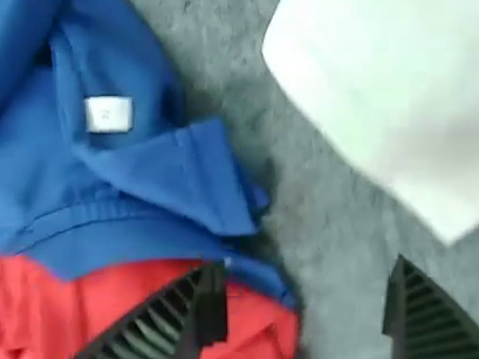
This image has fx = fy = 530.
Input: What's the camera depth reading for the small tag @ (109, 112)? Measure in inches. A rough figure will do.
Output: 8
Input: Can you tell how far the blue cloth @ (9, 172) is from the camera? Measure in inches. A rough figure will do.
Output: 8
